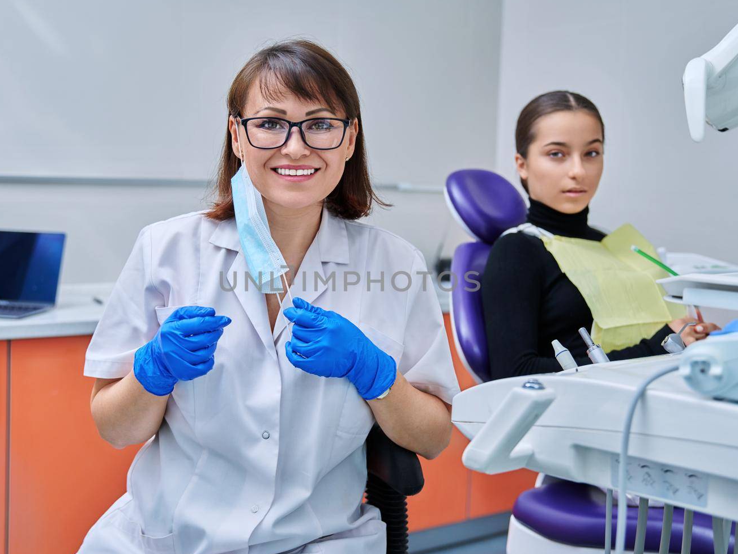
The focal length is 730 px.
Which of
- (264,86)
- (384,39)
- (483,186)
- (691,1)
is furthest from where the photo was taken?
(384,39)

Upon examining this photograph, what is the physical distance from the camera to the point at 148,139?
2279 mm

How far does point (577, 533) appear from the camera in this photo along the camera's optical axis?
138 cm

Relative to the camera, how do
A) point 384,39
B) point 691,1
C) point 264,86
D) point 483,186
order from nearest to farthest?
point 264,86, point 483,186, point 691,1, point 384,39

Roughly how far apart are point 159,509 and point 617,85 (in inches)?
84.8

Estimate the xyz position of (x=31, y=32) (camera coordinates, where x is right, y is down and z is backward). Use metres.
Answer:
(-0.97, -0.70, -2.08)

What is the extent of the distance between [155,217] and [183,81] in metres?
0.44

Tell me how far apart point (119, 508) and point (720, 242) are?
1.91 meters

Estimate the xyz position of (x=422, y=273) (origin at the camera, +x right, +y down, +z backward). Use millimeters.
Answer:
(96, -7, -1315)

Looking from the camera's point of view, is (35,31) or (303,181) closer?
(303,181)

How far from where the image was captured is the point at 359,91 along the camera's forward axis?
2754mm

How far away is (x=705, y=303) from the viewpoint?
2.94 ft

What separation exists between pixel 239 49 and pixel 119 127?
494mm

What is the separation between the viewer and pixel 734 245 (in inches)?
88.9

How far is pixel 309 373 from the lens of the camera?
3.83ft

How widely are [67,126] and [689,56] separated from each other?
6.36 ft

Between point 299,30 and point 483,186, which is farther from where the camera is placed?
point 299,30

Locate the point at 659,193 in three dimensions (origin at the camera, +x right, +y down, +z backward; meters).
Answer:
(0.96, -0.28, -2.47)

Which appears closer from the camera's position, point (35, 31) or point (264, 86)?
point (264, 86)

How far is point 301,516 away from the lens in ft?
3.78

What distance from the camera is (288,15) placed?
2536 mm

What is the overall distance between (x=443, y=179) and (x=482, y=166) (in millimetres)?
234

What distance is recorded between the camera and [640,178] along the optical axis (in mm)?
2527
